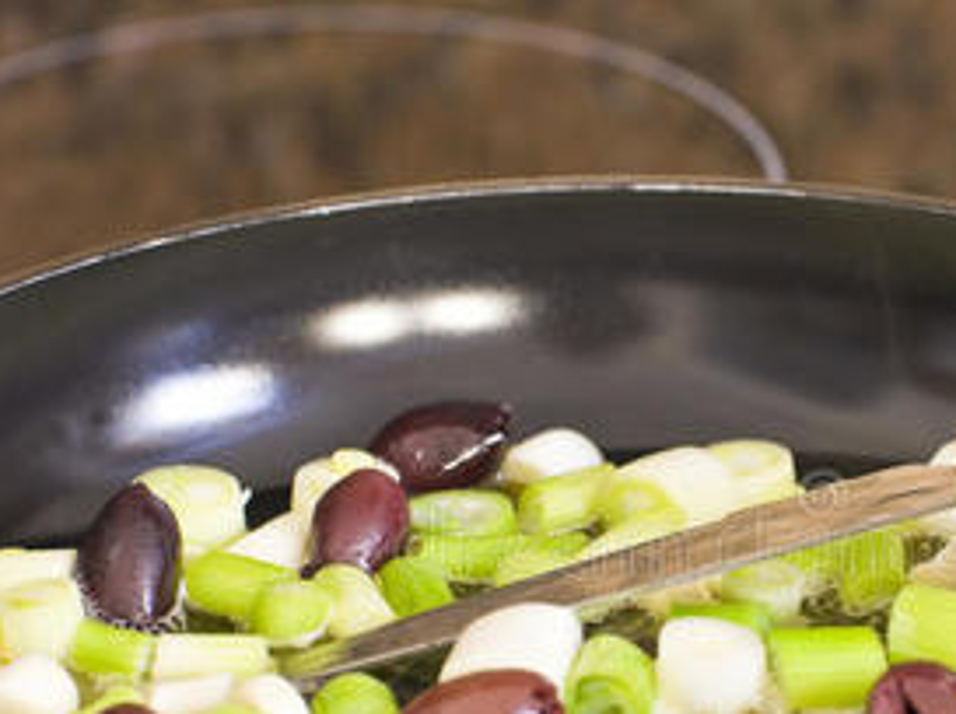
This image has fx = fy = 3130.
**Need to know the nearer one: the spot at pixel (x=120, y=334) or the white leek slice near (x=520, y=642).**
white leek slice near (x=520, y=642)

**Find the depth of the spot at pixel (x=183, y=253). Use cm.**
56.7

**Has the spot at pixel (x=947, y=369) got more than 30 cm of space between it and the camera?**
Yes

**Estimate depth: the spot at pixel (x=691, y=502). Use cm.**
53.0

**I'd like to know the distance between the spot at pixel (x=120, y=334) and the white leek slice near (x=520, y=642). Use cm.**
13.1

